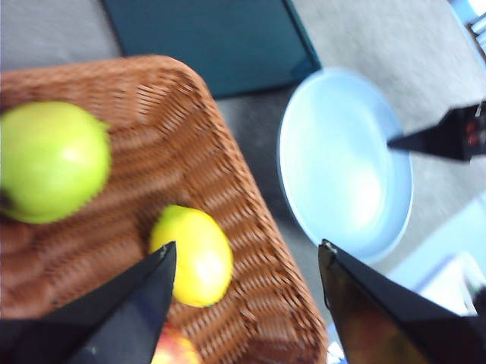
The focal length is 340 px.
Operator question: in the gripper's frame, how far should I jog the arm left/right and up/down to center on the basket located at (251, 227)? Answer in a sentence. To center the basket located at (251, 227) on the tool axis, the gripper moves 0.003 metres to the right and 0.069 metres down.
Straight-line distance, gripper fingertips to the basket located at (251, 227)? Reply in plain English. Straight-line range from the fingertips to the basket located at (251, 227): 0.164 metres.
